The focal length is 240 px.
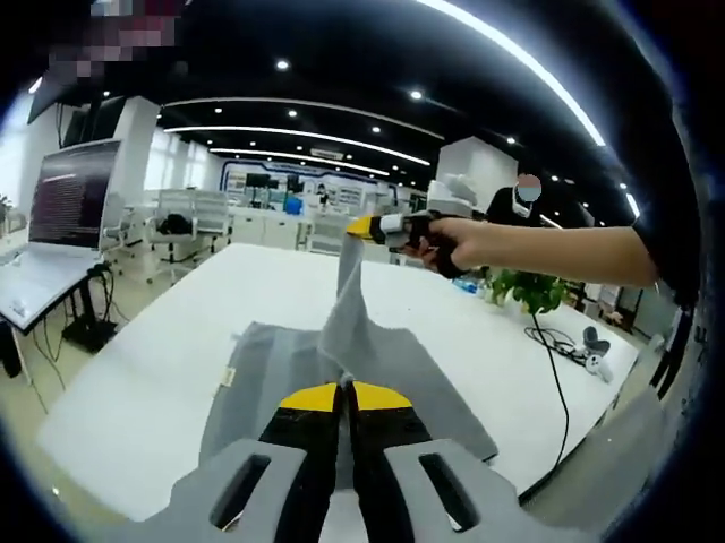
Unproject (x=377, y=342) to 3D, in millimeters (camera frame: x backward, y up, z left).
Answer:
(-499, -145, -43)

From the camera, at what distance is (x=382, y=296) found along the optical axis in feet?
2.555

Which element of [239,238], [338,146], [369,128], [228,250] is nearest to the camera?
[228,250]

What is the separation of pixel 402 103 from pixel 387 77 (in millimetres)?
637

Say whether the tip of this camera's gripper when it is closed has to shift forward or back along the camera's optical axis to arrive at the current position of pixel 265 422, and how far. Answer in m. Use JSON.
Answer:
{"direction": "forward", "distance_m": 0.113}

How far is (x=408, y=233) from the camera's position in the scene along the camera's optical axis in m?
0.357

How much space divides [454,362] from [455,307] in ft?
1.316

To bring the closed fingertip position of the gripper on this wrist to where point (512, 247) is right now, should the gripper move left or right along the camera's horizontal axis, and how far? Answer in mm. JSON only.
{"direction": "right", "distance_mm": 196}

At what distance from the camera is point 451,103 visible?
8.537 ft

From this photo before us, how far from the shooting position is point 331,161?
202.88 inches

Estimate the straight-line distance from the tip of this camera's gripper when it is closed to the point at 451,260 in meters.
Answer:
0.246

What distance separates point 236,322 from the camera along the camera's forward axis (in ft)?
1.437

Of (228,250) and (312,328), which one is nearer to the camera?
(312,328)

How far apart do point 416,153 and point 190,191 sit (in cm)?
471.6

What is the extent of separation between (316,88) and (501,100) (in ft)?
8.965

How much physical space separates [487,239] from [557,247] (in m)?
0.097

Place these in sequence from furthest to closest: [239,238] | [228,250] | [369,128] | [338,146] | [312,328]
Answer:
[338,146], [369,128], [239,238], [228,250], [312,328]

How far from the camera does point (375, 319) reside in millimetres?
608

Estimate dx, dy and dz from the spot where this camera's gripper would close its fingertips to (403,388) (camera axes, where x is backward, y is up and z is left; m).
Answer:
(-0.238, -0.140, -0.080)

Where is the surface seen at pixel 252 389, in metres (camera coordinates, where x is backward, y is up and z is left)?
(-0.284, -0.161, 0.147)

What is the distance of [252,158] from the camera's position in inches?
195.37

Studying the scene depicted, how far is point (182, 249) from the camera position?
2.569 meters

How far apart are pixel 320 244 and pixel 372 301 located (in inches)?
89.22

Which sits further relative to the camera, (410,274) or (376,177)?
(376,177)

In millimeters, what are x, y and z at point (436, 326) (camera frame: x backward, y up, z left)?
(-639, -146, -223)

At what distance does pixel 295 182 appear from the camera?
5.267 meters

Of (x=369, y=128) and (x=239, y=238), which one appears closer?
(x=239, y=238)
